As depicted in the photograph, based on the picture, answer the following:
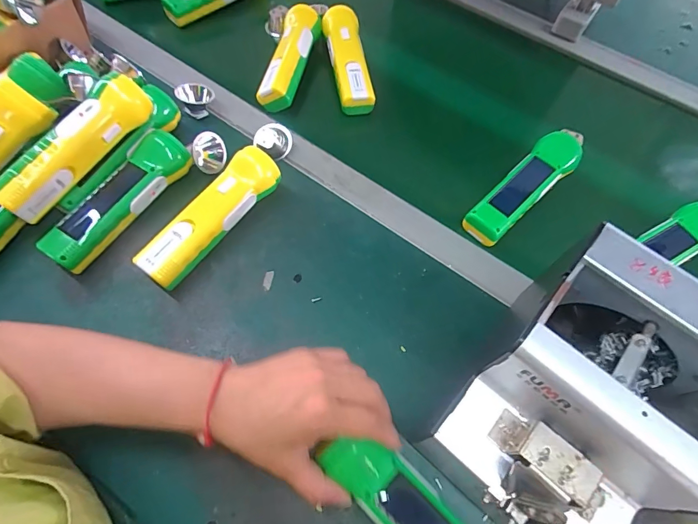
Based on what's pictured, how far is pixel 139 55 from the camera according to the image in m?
0.545

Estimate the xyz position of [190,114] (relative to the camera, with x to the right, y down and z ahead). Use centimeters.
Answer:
(-19.3, -17.9, 48.2)

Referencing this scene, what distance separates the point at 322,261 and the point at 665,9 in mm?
778

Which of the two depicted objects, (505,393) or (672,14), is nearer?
(505,393)

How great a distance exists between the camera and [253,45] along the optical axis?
0.660 meters

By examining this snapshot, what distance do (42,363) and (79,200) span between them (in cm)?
18.5

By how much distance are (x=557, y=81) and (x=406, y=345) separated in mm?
601

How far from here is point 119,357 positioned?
27.6 centimetres

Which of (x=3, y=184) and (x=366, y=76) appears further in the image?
(x=366, y=76)

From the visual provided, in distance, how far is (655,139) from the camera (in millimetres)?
741

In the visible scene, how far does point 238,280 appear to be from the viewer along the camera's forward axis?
0.392 meters

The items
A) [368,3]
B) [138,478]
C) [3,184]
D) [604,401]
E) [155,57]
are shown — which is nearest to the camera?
[604,401]

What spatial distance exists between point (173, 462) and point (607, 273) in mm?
347

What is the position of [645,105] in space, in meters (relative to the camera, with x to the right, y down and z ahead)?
(0.523, -0.275, 0.700)

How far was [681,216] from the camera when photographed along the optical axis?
42.4 centimetres

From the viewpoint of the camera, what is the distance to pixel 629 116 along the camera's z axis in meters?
0.722

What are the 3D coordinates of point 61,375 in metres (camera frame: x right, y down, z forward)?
(-0.195, 0.077, 0.270)

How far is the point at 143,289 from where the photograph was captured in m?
0.382

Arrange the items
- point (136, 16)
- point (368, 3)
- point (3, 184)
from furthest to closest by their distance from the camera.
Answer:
1. point (368, 3)
2. point (136, 16)
3. point (3, 184)

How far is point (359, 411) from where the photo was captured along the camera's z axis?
271mm

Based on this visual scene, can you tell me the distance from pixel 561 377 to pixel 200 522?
0.277 metres

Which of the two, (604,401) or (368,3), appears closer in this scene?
(604,401)

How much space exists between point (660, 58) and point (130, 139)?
75.9 cm
